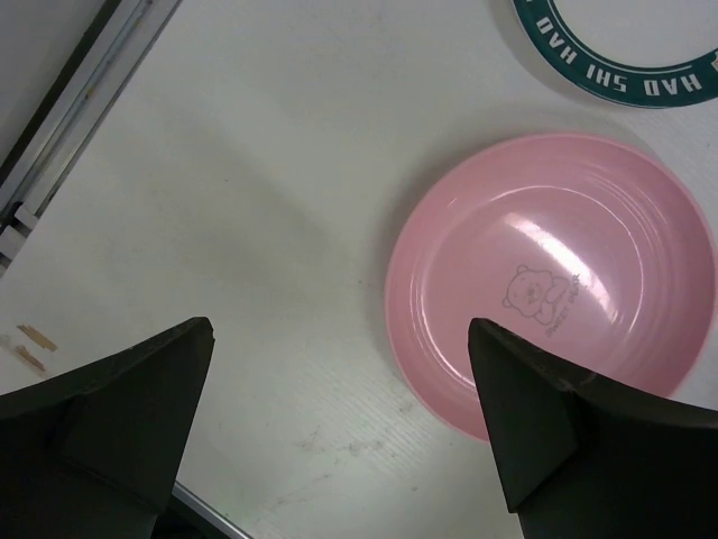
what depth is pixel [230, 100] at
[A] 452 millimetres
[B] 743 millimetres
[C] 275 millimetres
C
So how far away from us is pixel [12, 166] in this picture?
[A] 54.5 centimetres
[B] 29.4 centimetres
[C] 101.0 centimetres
B
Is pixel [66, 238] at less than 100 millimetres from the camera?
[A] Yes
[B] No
B
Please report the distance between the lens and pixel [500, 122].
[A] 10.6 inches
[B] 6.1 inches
A
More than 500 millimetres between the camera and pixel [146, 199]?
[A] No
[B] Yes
A
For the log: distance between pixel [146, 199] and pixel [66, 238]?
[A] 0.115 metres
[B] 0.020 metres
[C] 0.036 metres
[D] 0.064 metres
D
